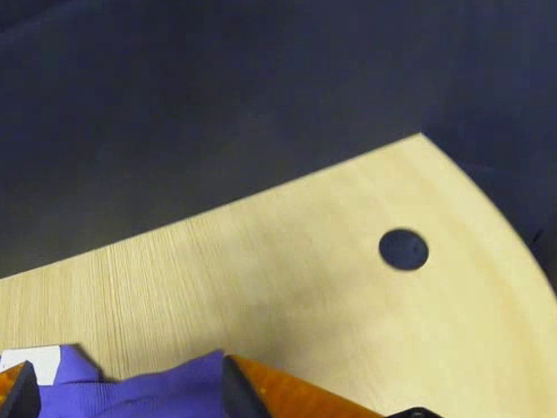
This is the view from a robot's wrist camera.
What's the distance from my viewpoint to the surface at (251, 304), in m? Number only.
0.328
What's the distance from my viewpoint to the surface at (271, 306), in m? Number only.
0.325
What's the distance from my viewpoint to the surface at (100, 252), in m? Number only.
0.385
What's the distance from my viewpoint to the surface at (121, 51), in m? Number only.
0.213
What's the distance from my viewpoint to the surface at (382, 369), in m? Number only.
0.271
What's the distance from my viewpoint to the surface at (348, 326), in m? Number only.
0.303
